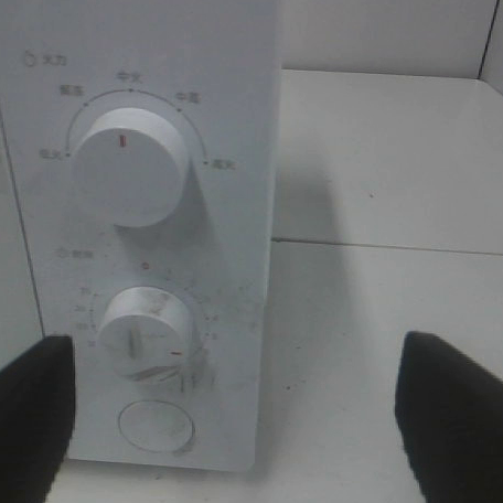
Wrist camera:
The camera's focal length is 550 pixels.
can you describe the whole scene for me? a pale control panel, likely on a microwave, fills the left side, with two round dials and a flat round button stacked vertically and chinese markings around the dials. to the right is a plain white surface with a horizontal seam and a soft shadow. two dark, blurry gripper fingers poke in at the lower left and right edges.
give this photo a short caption microwave control panel with two dials
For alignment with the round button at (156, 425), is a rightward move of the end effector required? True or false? False
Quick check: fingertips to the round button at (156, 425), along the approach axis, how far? About 4.3 inches
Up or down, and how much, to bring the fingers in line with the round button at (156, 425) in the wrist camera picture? 4.2 inches down
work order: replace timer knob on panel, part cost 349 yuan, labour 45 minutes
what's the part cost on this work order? 349 yuan
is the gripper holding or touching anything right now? nothing that i can see
